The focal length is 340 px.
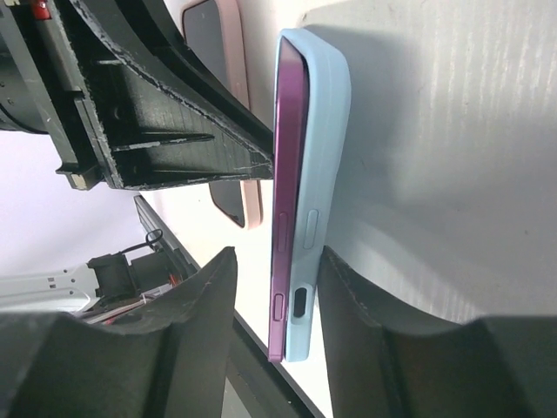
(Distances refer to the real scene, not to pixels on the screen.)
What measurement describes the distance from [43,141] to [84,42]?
73.0cm

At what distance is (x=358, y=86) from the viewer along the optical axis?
0.13 metres

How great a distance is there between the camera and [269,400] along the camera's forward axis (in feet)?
1.14

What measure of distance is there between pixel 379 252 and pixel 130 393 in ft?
0.39

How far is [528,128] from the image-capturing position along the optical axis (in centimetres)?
8.8

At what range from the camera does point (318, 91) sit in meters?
0.10

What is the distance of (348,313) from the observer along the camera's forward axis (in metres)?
0.08

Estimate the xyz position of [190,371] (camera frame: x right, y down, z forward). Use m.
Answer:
(-0.019, 0.034, 0.073)

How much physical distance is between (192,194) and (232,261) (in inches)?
10.56

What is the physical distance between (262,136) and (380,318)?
0.12 m

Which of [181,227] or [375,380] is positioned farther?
[181,227]

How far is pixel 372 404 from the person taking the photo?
70mm

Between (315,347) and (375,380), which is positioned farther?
(315,347)

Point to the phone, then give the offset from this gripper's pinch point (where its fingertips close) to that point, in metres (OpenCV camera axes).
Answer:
(287, 148), offset (0.004, -0.039, -0.038)

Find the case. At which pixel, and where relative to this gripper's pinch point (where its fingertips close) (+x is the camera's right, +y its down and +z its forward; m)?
[322, 148], offset (0.015, -0.039, -0.040)

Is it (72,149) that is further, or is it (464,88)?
(72,149)

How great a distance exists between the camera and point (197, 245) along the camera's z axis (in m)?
0.44

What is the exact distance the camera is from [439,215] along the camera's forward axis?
0.389 feet

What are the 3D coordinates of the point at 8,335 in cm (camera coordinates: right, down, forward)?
(-2.7, 1.2, 3.3)
